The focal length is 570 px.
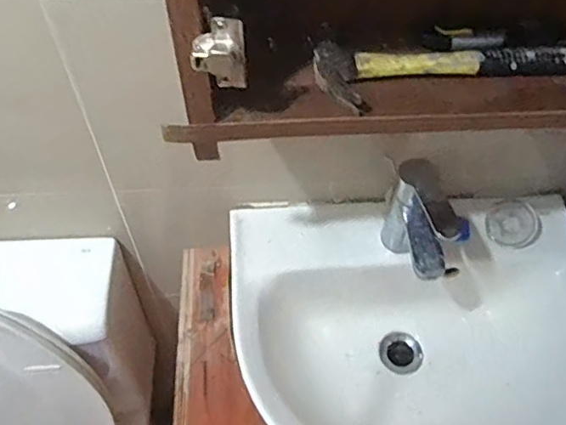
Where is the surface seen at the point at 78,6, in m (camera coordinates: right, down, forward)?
(-0.198, -0.200, 0.549)

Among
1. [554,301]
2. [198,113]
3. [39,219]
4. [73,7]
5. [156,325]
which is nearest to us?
[198,113]

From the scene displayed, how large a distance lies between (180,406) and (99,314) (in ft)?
0.56

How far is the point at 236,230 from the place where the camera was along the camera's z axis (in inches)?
30.99

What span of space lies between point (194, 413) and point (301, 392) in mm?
144

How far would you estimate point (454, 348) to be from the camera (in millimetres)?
810

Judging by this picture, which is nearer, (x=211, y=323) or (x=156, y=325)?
(x=211, y=323)

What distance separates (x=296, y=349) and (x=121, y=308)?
0.29 m

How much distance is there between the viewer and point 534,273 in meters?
0.79

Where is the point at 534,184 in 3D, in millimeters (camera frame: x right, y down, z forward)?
(356, -40, 804)

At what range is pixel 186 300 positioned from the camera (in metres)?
0.84

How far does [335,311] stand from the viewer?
0.85 m

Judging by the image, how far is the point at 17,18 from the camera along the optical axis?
0.70m

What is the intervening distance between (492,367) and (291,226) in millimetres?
338

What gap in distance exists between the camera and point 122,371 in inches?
36.23

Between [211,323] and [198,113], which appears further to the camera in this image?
[211,323]

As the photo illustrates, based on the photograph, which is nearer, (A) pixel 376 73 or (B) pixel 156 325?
(A) pixel 376 73

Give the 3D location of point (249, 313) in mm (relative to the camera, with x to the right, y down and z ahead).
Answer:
(-43, 128, 729)

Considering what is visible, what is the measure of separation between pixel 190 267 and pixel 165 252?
0.321ft

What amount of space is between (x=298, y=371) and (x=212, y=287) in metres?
0.18

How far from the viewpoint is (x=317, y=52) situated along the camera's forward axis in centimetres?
50.7

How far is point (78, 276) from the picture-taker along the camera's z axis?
819 mm

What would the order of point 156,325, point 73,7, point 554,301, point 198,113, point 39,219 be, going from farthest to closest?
point 156,325 > point 39,219 > point 554,301 > point 73,7 > point 198,113
